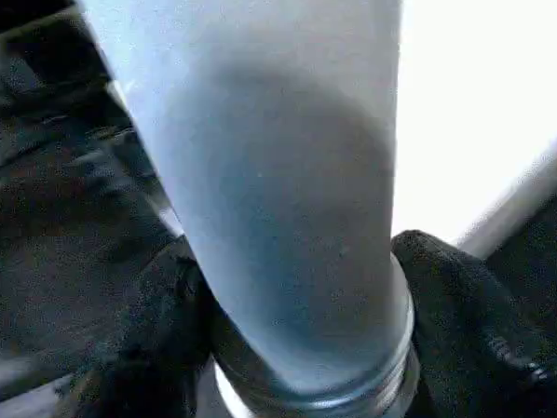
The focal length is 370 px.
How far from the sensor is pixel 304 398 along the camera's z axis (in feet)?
0.268

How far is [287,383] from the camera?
8.1 centimetres

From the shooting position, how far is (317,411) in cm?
8.2

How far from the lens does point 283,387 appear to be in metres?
0.082

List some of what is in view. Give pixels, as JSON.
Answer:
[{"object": "upright leg", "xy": [260, 152]}]

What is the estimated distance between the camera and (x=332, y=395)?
0.082 metres

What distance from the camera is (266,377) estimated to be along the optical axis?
0.082 m

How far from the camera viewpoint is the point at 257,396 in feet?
0.274
